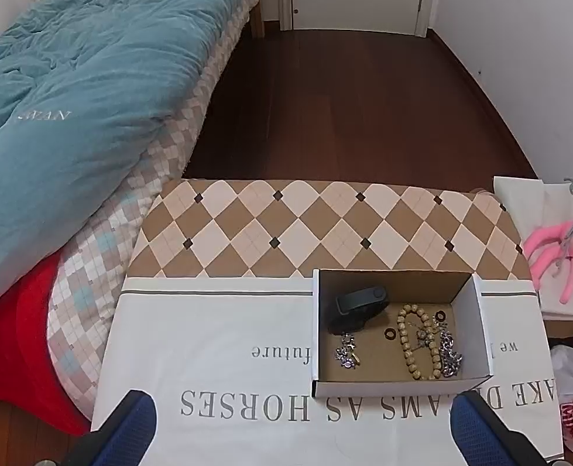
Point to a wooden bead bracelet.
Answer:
(415, 341)

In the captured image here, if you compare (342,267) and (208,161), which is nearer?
(342,267)

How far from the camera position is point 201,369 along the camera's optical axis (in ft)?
1.232

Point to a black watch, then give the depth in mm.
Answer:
(357, 303), 360 mm

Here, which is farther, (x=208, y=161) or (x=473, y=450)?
(x=208, y=161)

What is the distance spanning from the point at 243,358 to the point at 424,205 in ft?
1.101

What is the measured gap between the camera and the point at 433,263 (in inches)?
17.59

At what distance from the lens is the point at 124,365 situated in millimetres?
380

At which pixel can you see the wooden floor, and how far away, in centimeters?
(346,106), 145.0 centimeters

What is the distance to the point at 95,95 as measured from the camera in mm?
473

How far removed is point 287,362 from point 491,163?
1.259m

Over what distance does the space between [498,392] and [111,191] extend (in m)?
0.597

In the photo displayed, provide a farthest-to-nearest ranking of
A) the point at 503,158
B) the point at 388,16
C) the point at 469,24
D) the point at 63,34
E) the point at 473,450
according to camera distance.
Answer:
the point at 388,16
the point at 469,24
the point at 503,158
the point at 63,34
the point at 473,450

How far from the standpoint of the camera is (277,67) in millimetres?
1696

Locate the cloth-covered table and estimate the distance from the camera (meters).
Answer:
(239, 452), 0.316 meters

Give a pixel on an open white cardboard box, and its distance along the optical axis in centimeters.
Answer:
(480, 321), 32.3 centimeters

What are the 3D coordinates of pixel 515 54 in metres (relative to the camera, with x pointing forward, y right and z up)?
(1.098, 0.887, 0.759)

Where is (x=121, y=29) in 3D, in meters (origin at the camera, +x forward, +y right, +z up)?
(0.831, -0.467, 0.599)

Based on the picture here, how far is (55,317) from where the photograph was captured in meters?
0.382

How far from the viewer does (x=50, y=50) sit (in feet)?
2.867

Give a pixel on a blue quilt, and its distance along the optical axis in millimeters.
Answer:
[52,113], 430 millimeters

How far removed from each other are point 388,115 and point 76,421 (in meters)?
1.459

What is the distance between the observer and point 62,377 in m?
0.376
